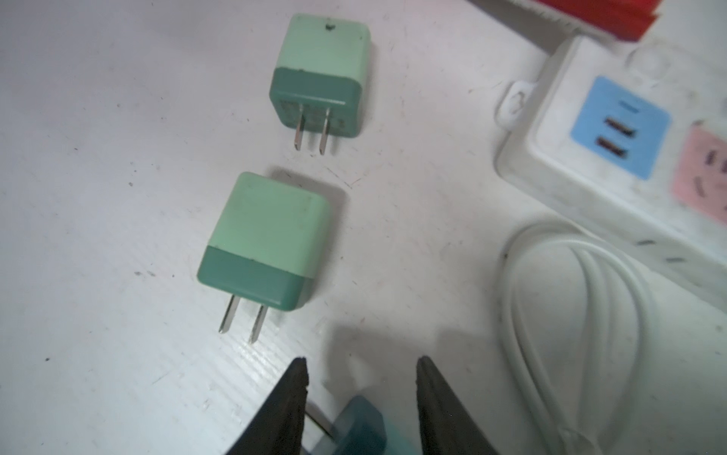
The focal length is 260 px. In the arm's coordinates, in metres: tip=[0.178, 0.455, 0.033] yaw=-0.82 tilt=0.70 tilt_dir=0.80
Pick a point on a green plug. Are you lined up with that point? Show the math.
Green plug: pixel (319, 76)
Spot straight below the gripper: (361, 354)
Offset right in the image: about -0.018 m
Offset up in the image: about 0.113 m
Image right, in the arm's axes = (cos(yaw), sin(yaw)) = (cos(-0.82), sin(-0.82)) = (0.682, -0.731)
Image up, in the arm's axes = (-sin(yaw), cos(yaw)) = (0.731, 0.682)
Move = offset right * image right + offset up * image up = -0.018 * (0.682, -0.731) + 0.113 * (0.731, 0.682) = (0.070, 0.090) m
Goal = tip + move = (0.178, 0.455) + (0.070, 0.090) = (0.248, 0.545) m
Distance to move = sqrt(0.070^2 + 0.090^2) = 0.114 m
Lined up (within 0.02 m)? 0.114 >= 0.02, so no
